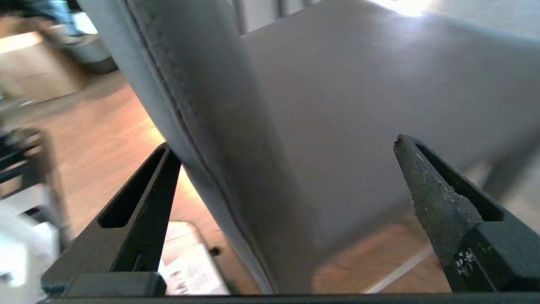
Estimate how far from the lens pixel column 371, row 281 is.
66.6 cm

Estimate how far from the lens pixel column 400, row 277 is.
65.7 cm

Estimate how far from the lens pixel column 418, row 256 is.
67.8 cm

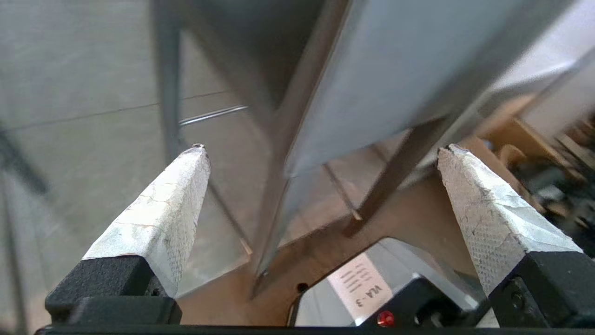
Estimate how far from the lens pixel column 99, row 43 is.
105.0 cm

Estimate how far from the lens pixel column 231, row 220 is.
81.8 cm

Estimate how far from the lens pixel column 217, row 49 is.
34.9 cm

